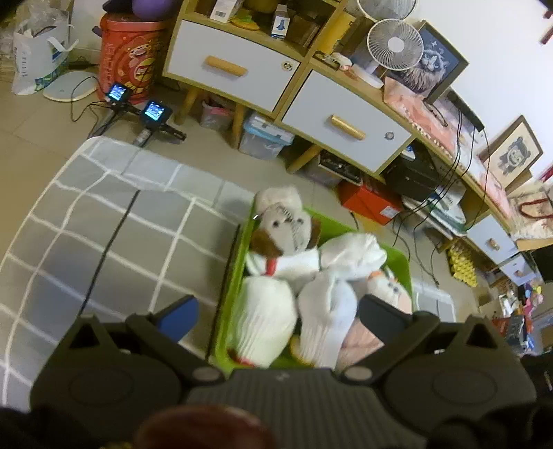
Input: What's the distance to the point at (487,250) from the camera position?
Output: It's 102.2 centimetres away.
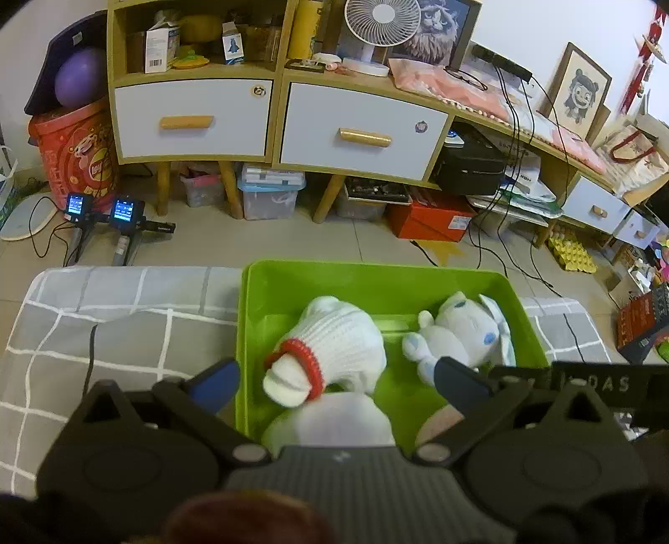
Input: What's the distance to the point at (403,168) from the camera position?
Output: It's 73.3 centimetres away.
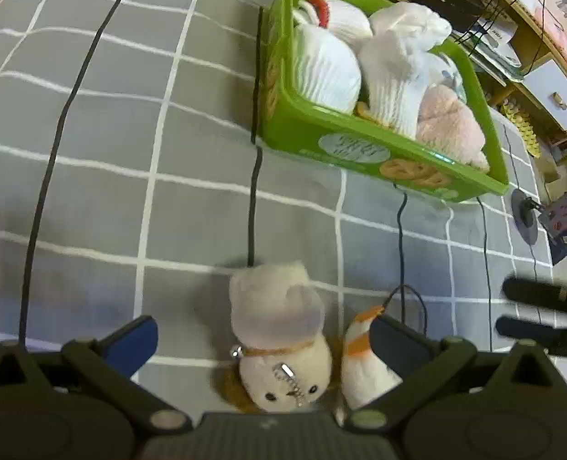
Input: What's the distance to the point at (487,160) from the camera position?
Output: It's 31.7 centimetres away.
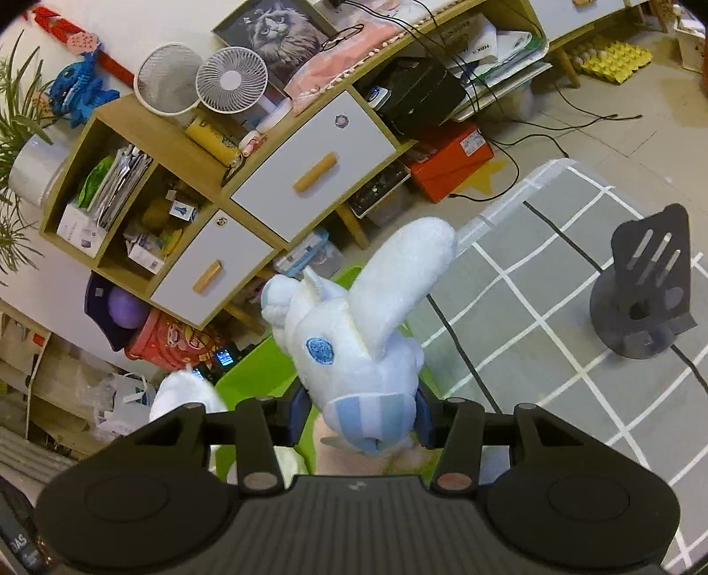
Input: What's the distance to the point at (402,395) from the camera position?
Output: It's 10.9 centimetres away.
